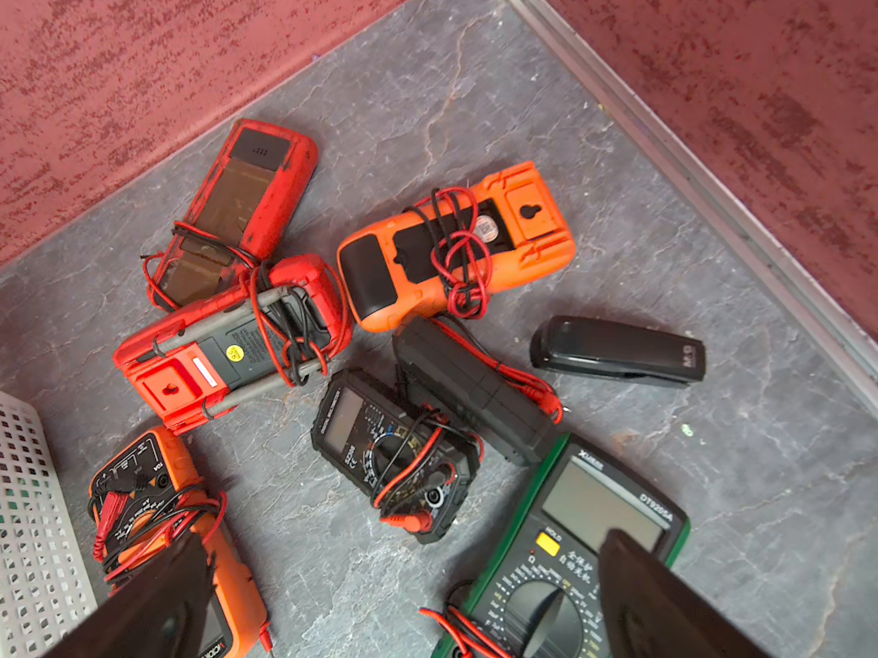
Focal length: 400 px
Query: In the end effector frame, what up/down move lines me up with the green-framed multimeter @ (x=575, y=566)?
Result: 0.142 metres down
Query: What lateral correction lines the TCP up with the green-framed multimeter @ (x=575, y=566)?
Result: 0.107 metres to the right
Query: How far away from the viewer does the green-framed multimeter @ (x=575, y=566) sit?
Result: 0.244 metres
